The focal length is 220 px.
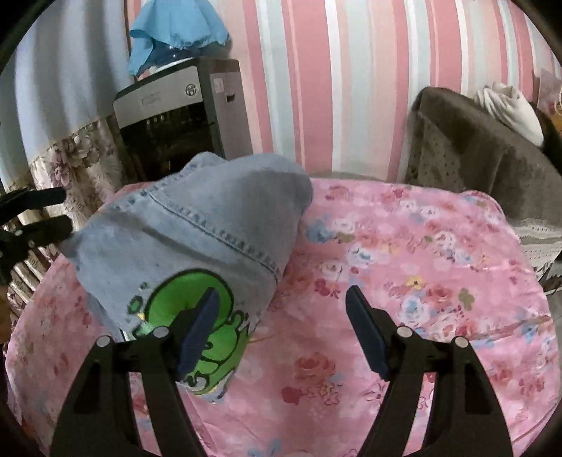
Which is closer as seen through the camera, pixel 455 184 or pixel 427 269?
pixel 427 269

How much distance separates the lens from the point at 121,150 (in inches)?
25.02

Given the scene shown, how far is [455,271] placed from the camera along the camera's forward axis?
208 mm

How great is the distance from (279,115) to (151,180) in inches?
21.13

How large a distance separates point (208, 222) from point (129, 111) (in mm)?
621

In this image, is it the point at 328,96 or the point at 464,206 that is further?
the point at 328,96

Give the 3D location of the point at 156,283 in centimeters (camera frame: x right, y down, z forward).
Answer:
(-8.3, 3.5, 12.3)

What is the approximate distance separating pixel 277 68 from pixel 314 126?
26.8cm

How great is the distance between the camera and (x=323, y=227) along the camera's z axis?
310 mm

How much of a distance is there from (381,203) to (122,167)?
87.3 centimetres

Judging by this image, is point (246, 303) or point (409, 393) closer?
point (409, 393)

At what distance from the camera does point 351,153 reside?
790mm

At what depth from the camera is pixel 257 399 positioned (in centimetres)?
14.6

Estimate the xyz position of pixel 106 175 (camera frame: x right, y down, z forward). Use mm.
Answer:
(-630, -202, 572)

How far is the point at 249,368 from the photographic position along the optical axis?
0.558 feet

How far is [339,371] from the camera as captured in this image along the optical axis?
158 millimetres

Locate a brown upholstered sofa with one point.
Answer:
(474, 162)

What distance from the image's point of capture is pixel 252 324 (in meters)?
0.168
